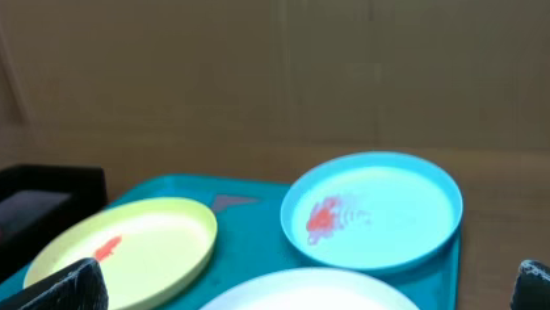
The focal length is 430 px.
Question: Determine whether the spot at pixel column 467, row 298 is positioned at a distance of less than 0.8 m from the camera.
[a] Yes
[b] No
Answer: a

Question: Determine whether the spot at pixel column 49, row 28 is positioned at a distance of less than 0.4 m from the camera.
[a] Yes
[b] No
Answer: b

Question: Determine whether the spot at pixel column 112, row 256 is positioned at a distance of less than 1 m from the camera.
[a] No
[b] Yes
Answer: b

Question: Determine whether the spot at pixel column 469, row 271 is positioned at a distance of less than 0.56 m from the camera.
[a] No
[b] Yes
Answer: b

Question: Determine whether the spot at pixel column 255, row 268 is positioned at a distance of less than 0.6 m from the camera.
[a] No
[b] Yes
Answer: b

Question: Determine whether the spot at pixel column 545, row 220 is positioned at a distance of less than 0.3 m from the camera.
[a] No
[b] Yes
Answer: a

